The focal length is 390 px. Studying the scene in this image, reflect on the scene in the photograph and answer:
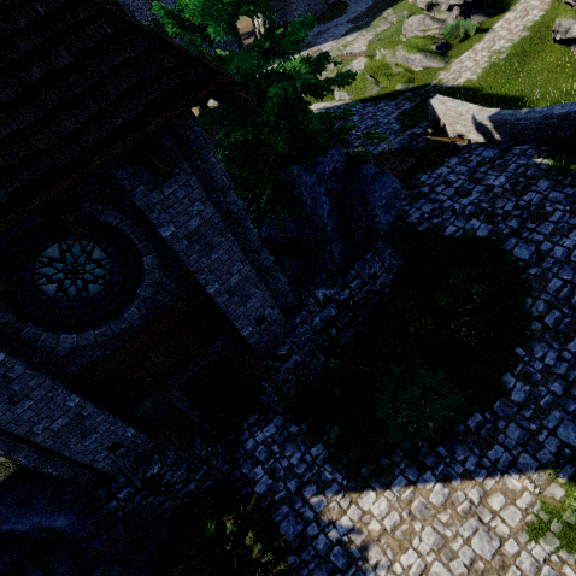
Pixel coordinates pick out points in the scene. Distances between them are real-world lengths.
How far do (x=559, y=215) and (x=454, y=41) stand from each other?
1653cm

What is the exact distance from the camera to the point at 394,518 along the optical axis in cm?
811

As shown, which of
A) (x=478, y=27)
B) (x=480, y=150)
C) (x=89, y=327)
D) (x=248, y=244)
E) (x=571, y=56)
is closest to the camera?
(x=89, y=327)

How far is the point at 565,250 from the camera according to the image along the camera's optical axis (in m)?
8.77

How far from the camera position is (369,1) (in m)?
40.4

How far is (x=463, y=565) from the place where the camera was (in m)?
7.38

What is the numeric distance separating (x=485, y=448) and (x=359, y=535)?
325cm

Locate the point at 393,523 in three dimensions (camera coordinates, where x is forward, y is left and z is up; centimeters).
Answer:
(807, -223, -495)

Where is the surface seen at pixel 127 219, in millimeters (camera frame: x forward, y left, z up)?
(6195, 2534, 1081)

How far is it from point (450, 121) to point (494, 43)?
10316 mm

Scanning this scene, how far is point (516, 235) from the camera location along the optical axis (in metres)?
9.46

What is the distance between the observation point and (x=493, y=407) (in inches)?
332

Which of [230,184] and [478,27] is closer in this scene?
[230,184]

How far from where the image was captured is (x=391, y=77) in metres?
21.3

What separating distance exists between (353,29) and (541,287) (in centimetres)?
3571

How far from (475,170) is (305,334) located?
7.14m

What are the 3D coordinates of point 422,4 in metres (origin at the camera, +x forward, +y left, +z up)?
(26.39, -9.42, 19.84)

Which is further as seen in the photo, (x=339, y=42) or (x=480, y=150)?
(x=339, y=42)

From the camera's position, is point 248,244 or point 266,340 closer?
point 248,244

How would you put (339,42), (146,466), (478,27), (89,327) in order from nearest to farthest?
(89,327)
(146,466)
(478,27)
(339,42)

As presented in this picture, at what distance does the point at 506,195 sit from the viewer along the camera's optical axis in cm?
1017

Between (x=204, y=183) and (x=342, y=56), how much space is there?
31.5 meters

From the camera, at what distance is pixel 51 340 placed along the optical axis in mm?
6389
